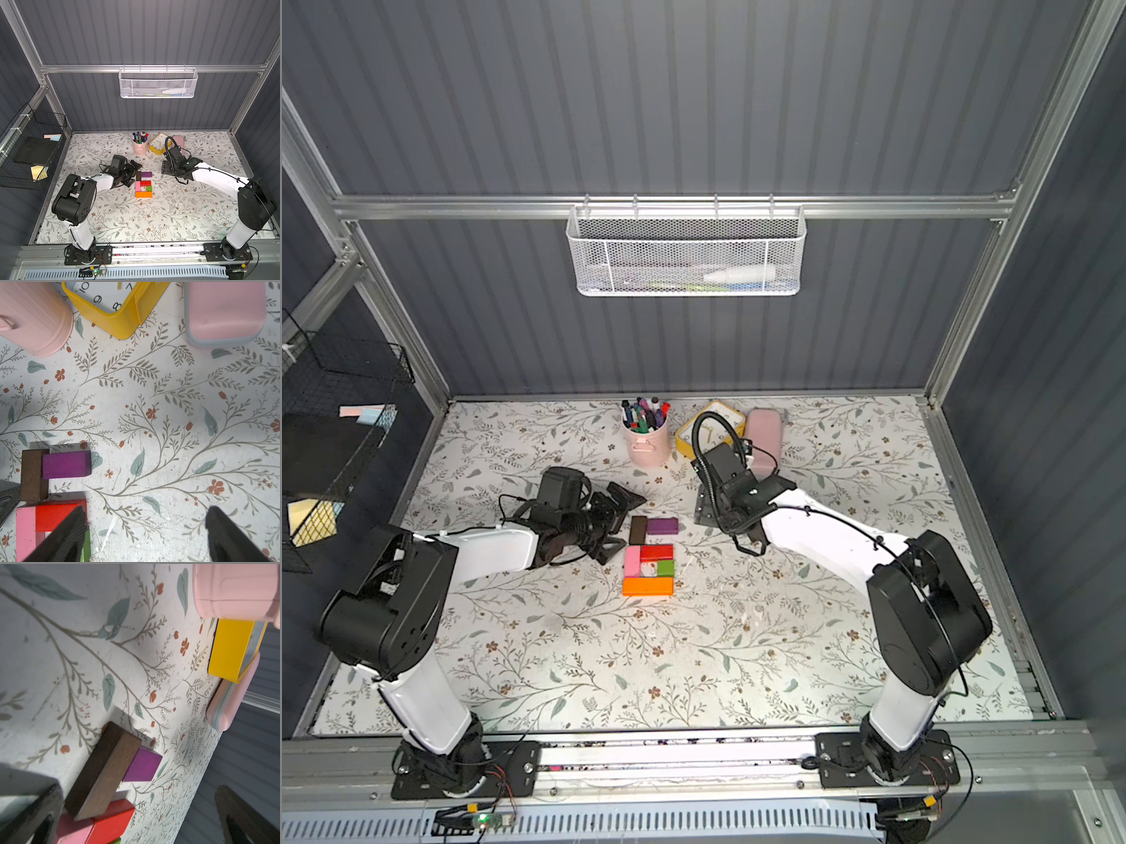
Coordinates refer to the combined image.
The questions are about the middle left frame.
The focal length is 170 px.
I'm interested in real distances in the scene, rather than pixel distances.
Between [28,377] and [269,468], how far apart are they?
0.33 m

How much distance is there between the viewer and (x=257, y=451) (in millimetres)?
175

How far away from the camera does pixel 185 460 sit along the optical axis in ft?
0.63

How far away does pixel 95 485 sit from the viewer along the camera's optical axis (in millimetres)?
214

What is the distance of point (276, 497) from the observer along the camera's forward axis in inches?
6.54

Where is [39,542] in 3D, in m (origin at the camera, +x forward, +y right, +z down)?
(0.213, -0.123, 0.137)

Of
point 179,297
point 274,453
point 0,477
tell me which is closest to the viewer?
point 274,453

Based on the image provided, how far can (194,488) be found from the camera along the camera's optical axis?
0.609ft

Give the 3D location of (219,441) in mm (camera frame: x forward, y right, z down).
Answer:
(185, 90, 21)

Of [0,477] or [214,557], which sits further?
[0,477]

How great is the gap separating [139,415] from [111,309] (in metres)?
0.12

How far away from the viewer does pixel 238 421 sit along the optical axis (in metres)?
0.18

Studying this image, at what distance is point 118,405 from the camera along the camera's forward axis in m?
0.22

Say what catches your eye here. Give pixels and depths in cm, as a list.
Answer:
- brown block [35,475]: 22.0 cm

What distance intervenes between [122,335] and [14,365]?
0.585 ft

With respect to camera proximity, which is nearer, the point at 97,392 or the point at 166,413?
the point at 166,413

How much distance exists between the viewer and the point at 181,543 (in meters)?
0.18
